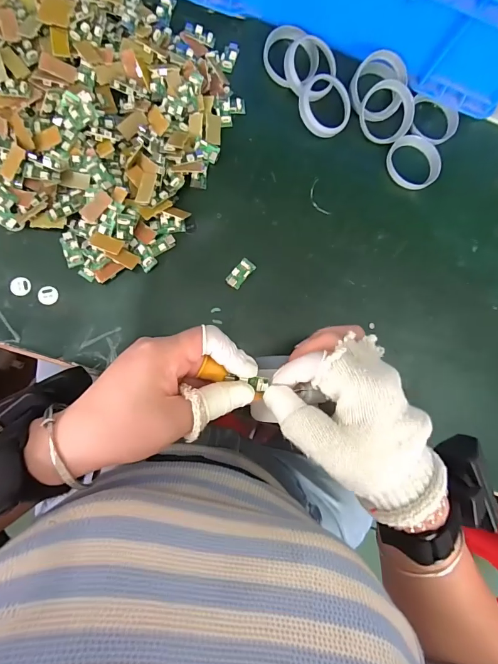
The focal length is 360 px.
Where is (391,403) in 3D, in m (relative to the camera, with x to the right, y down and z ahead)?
(0.092, 0.046, 0.235)

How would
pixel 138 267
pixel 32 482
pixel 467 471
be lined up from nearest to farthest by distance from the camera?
pixel 32 482
pixel 467 471
pixel 138 267

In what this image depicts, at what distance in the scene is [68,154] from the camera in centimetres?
34.4

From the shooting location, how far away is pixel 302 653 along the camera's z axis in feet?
0.599

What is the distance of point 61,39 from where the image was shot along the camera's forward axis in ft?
1.158

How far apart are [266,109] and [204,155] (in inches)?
3.66

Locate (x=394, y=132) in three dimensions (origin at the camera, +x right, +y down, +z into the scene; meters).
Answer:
(0.166, -0.227, 0.415)

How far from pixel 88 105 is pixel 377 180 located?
0.998 feet

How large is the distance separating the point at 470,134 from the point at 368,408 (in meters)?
0.381

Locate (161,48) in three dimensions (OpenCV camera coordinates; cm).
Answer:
(-9.1, -29.5, 37.9)

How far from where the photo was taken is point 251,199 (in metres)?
0.378

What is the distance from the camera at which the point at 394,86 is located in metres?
0.394

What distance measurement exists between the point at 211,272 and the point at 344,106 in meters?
0.243

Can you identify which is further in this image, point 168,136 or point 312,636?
point 168,136

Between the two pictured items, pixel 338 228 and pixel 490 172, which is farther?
pixel 490 172

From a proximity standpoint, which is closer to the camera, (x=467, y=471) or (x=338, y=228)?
(x=467, y=471)

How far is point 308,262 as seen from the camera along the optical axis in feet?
1.239

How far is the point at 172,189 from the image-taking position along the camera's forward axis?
1.154 feet

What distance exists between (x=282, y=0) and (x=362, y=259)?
29.6 cm

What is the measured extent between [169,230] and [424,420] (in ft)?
0.890

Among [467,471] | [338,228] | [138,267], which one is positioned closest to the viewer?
[467,471]

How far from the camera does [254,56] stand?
39.7cm

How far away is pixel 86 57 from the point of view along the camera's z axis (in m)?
0.353
